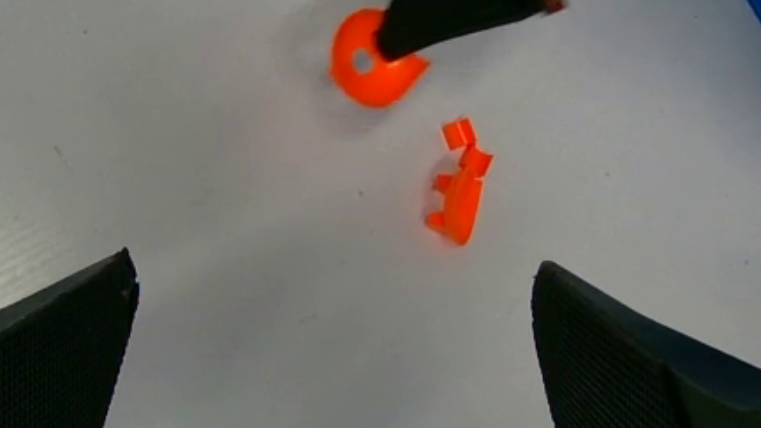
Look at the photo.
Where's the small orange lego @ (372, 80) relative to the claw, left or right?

right

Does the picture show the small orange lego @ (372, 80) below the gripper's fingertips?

no

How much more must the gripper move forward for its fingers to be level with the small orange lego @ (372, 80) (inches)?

7 inches

